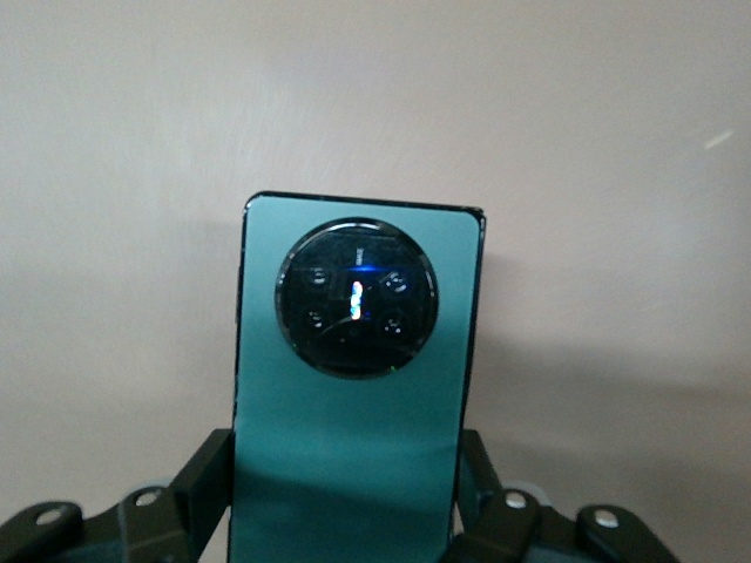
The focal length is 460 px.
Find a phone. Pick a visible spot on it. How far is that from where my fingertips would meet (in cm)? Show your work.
Where the fingertips would meet: at (348, 448), depth: about 16.4 cm
Phone: at (358, 290), depth: about 13.5 cm
Forward = object depth - fingertip depth = 13.5 - 16.4 = -2.9 cm
Right of the fingertips: about 0.5 cm
Down from the fingertips: about -5.8 cm
Total distance = sqrt(forward^2 + right^2 + down^2) = sqrt((-2.9)^2 + 0.5^2 + (-5.8)^2) = 6.5 cm
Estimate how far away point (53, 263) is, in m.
0.19
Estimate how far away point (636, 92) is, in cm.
18.9
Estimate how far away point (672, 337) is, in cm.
19.2
